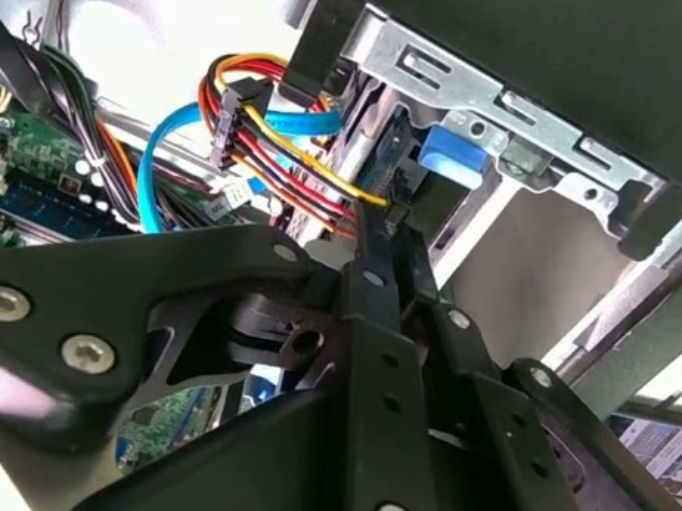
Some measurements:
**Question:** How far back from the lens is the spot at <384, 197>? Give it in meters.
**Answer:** 0.160 m

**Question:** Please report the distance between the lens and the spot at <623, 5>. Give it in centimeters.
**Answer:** 11.4 cm

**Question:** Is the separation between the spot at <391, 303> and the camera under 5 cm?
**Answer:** No

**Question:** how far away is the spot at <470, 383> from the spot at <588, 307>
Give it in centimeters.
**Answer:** 8.2 cm

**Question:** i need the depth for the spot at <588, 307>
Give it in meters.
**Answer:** 0.166 m

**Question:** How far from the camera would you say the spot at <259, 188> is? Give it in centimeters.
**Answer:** 26.6 cm

